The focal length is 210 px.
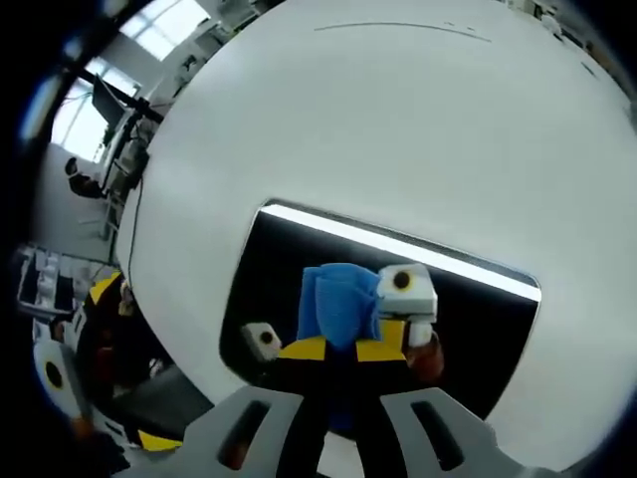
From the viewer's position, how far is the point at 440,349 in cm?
10.7

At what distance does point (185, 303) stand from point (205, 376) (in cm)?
8.9

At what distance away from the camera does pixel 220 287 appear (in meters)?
0.176

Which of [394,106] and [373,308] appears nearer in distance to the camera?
[373,308]

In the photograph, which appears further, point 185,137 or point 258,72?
point 185,137

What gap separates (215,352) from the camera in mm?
168

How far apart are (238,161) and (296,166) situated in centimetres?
7.9

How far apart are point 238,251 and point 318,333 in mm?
112

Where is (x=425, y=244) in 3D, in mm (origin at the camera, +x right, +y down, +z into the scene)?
(58, 1, 123)

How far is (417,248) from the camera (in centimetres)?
12.4

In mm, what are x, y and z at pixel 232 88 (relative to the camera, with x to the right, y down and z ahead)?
(-170, -264, 254)

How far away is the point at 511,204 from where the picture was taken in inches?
4.30

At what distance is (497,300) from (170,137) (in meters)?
0.560

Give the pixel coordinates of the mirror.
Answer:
[279,275]

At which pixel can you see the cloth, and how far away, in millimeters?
(337, 299), 104 millimeters

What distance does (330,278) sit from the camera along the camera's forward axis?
0.357 ft

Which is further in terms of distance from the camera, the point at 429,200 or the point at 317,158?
the point at 317,158

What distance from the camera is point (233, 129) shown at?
8.52 inches

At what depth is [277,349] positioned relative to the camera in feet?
0.465
